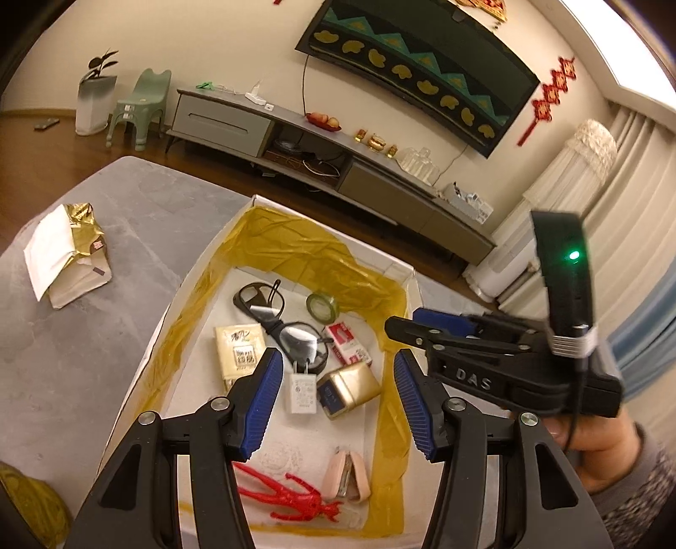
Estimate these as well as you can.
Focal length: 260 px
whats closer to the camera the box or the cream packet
The box.

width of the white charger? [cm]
Approx. 3.0 centimetres.

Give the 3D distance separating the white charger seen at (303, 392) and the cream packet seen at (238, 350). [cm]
Approx. 8.0 centimetres.

